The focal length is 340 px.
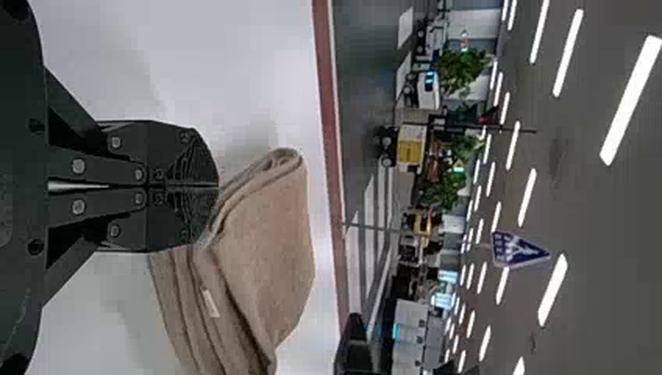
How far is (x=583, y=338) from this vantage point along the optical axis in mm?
3666

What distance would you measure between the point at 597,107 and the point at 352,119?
2962 mm

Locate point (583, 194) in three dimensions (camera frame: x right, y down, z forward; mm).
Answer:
(3085, 104, 4100)

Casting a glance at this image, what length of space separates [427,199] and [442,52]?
4.206m

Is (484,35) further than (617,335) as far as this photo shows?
Yes

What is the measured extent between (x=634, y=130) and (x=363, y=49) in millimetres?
2869

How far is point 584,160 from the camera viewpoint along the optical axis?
416.1cm

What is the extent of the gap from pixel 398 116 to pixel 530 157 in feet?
8.880

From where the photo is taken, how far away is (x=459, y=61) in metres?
8.574

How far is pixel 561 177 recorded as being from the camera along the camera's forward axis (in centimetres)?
490.4

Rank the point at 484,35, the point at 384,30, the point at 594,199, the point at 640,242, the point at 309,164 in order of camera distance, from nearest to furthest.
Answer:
the point at 309,164 → the point at 640,242 → the point at 594,199 → the point at 384,30 → the point at 484,35

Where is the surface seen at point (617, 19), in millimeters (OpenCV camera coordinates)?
(3247, -1890, 3803)

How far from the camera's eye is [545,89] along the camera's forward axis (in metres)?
6.208

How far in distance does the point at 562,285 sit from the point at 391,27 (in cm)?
448.5

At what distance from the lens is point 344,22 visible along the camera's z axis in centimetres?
335.0

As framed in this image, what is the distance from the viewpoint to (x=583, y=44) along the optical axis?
4695 mm

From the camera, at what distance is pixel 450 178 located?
10.394 m

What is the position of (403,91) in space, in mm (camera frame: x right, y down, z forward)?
(1548, -2026, 7228)

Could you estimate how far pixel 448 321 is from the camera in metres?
9.220

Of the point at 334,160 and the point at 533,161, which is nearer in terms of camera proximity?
the point at 334,160

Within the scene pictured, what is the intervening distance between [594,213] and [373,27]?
11.340 feet

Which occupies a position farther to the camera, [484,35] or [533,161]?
[484,35]

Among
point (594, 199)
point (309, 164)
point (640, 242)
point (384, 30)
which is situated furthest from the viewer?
point (384, 30)
